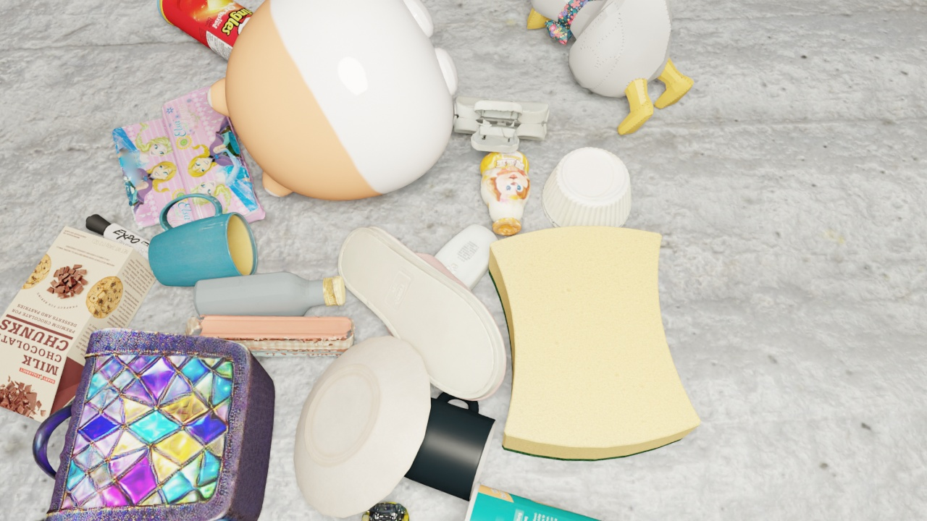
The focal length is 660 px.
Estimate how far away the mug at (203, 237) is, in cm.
79.2
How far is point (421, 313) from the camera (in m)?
0.72
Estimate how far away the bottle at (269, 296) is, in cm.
77.0
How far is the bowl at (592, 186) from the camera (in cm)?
83.3
